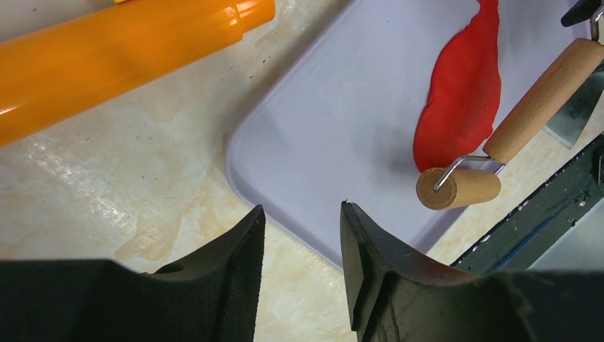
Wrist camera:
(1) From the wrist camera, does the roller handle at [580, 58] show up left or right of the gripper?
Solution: I'm going with right.
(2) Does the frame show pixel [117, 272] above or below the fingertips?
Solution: Pixel [117, 272] appears below the fingertips in the frame.
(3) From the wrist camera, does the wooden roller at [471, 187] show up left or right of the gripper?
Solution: I'm going with right.
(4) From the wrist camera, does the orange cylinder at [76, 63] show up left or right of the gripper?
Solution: I'm going with left.
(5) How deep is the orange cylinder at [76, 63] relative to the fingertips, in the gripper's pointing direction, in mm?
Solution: 28 mm more.
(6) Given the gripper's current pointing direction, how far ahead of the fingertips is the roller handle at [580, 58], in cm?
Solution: I'd say 9.7 cm.
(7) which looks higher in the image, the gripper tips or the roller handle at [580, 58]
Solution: The roller handle at [580, 58] is higher in the image.
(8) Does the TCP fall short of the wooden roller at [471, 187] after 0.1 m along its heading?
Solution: no
